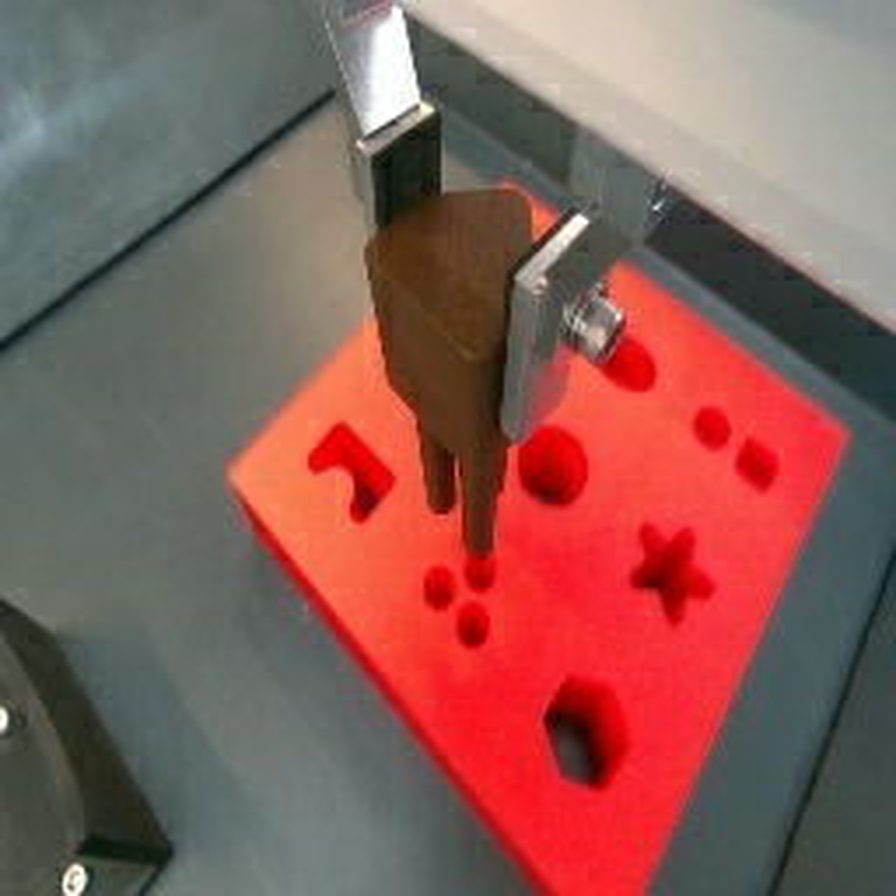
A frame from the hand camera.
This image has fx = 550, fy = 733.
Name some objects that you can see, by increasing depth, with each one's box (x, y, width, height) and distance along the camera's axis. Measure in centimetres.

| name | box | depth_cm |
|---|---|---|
| black plastic part | [0, 598, 172, 298] | 20.5 |
| red board with holes | [231, 266, 616, 630] | 24.3 |

